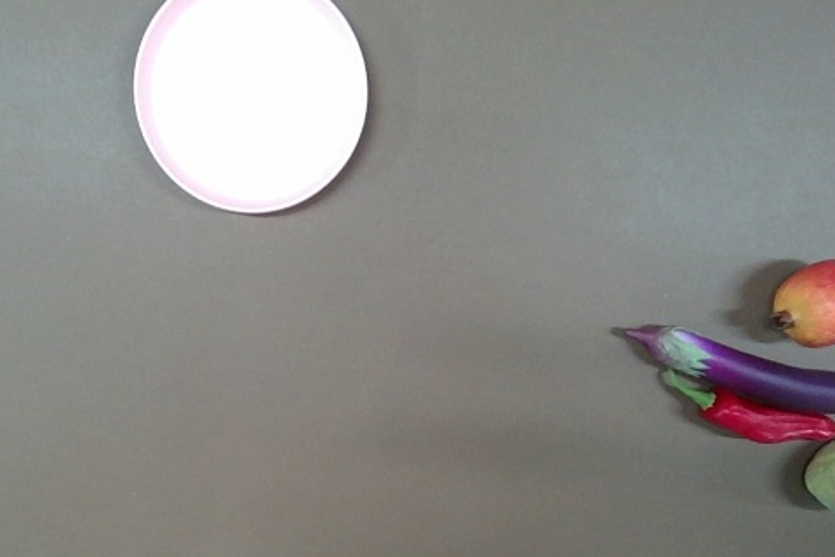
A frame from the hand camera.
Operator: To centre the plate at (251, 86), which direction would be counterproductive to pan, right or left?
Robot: Right
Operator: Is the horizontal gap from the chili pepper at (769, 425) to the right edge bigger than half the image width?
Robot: No
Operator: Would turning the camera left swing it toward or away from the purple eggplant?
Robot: Away from
